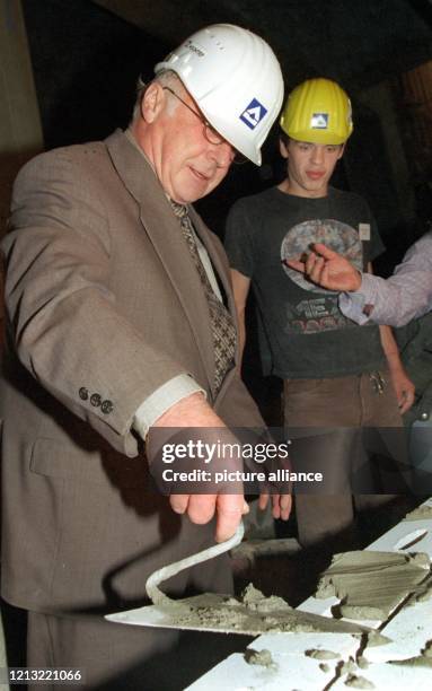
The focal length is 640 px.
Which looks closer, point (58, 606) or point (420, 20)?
point (58, 606)

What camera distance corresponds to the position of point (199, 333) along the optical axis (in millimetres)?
1422

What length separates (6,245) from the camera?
1125mm

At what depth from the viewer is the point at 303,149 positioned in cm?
258

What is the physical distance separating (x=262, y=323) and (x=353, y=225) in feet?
1.79

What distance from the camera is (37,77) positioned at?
4.02 m

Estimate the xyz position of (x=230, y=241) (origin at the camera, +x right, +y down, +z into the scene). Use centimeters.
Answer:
(6, -42, 256)

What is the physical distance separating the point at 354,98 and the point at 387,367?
3.48 m

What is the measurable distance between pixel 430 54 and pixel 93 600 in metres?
4.98

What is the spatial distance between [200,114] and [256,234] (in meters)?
1.05

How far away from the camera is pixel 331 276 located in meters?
2.15

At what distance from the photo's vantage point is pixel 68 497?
127cm

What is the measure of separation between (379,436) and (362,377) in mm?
247

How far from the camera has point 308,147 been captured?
258 cm

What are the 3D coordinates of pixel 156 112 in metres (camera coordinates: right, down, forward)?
(-0.14, -0.54, 1.48)

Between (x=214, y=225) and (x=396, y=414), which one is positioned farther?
(x=214, y=225)

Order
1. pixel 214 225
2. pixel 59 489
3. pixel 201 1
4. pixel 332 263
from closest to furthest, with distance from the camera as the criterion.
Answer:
pixel 59 489 < pixel 332 263 < pixel 201 1 < pixel 214 225

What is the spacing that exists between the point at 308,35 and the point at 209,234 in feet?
11.2

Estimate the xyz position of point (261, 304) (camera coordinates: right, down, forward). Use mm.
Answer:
(182, -166, 2584)

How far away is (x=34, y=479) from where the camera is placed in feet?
4.22

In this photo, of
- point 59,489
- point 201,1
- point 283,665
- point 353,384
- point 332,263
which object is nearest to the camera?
point 283,665

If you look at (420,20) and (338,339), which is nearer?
(338,339)

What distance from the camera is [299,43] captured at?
4.59 m
